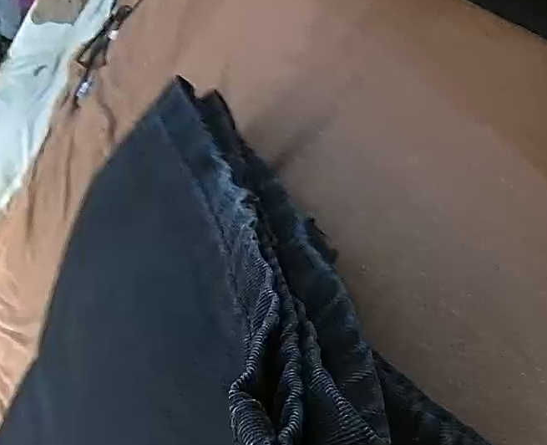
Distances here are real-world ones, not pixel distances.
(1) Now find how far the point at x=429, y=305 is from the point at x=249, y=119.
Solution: 17.4 centimetres
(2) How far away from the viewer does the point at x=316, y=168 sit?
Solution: 24.5 centimetres
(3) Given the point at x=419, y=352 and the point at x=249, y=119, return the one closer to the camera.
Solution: The point at x=419, y=352
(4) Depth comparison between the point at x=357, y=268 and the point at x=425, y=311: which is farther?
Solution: The point at x=357, y=268
